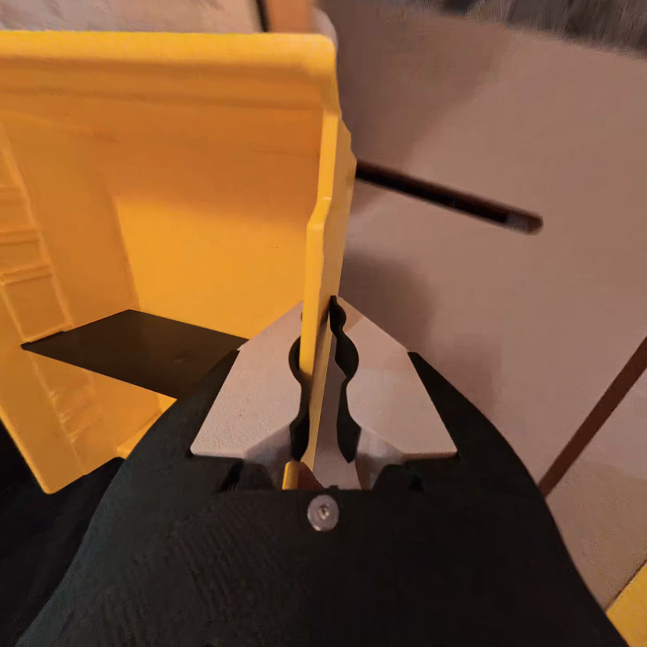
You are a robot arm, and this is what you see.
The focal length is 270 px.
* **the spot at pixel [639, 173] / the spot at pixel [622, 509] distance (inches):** 16
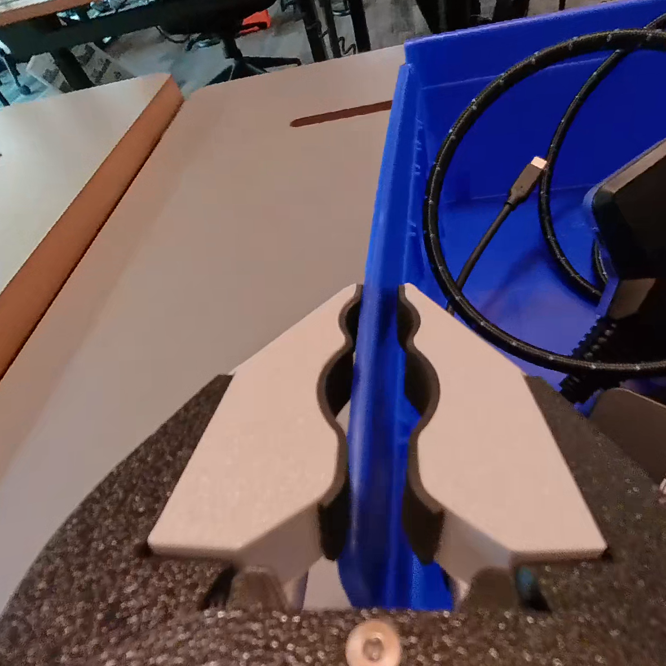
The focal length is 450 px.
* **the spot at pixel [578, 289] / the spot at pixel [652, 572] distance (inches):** 8
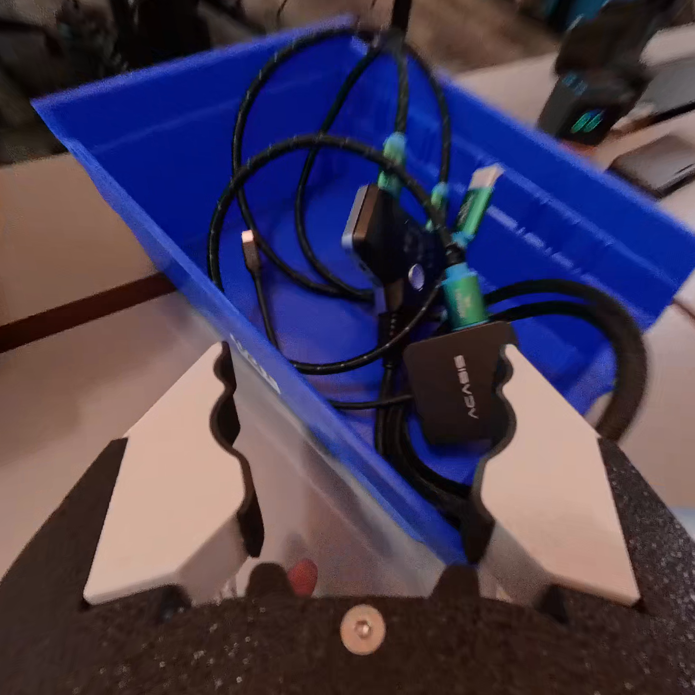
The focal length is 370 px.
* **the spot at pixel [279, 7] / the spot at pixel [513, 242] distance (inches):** 107
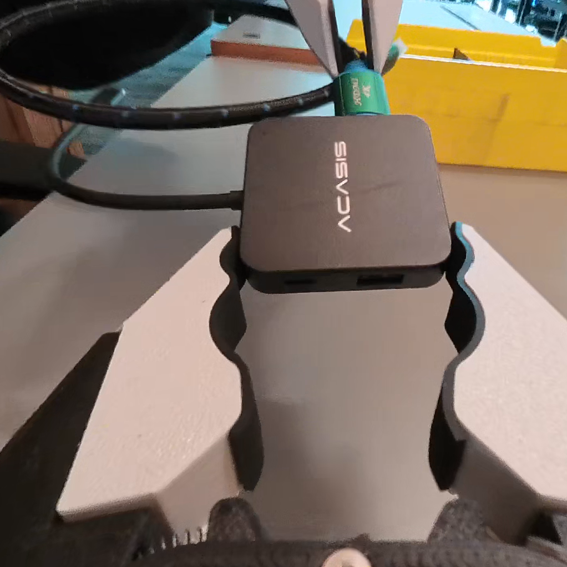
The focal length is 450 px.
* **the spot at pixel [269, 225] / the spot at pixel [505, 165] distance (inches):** 16
